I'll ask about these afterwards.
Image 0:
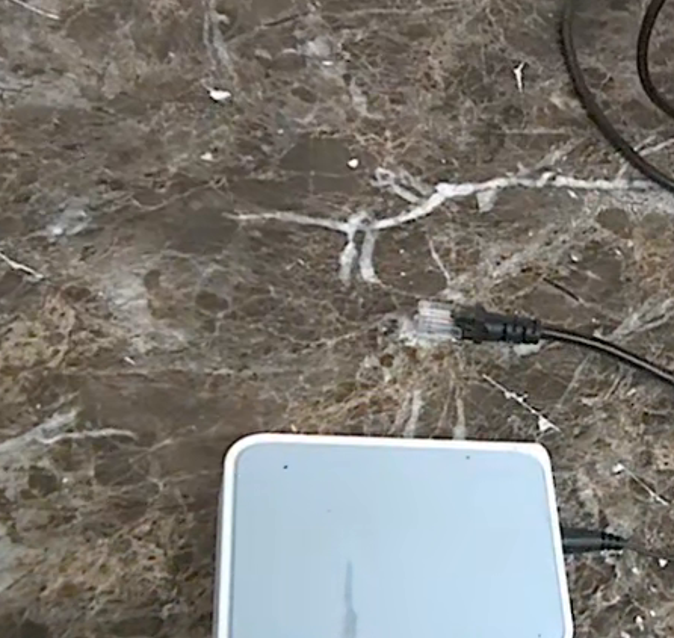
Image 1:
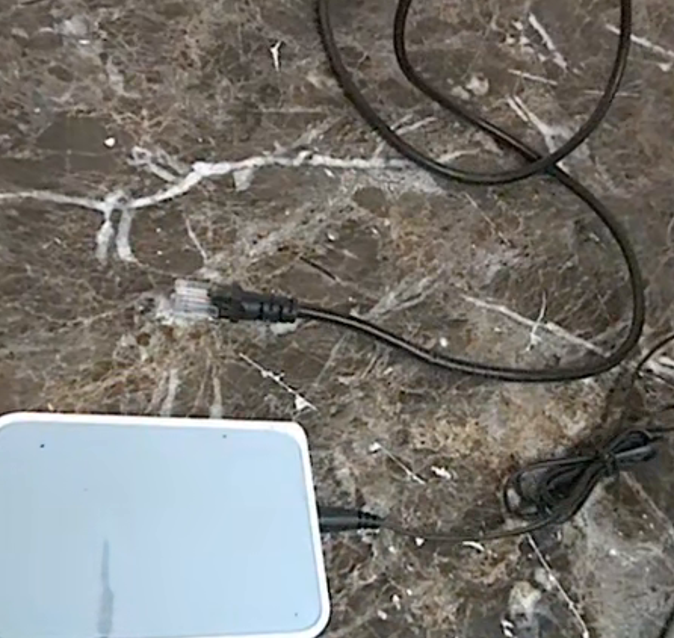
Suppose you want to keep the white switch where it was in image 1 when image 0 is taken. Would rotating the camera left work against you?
Yes.
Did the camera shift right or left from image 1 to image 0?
Left.
